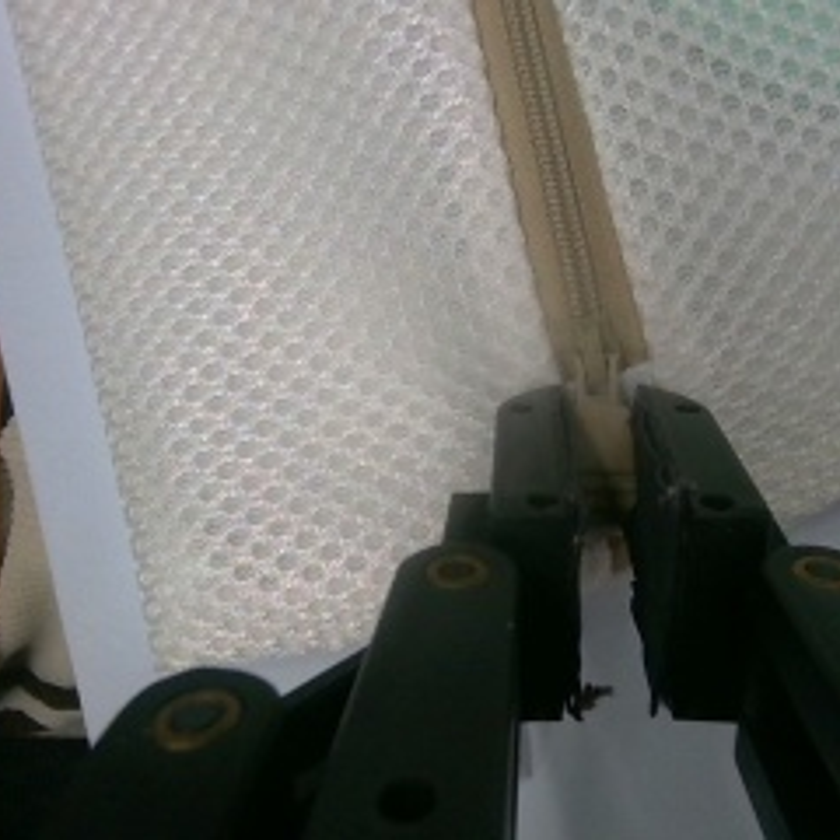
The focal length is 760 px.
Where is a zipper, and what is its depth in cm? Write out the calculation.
Location: (589, 313)
Opposite edges: (534, 263), (619, 243)
Size in pixels = sqrt((619 - 534)^2 + (263 - 243)^2) = 87 px
True size ≈ 1.2 cm
Depth = focal length * true size / size in pixels = 760 * 1.2 / 87 = 10.5 cm
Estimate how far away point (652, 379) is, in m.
0.104
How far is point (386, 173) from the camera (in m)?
0.109
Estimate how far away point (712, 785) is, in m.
0.133
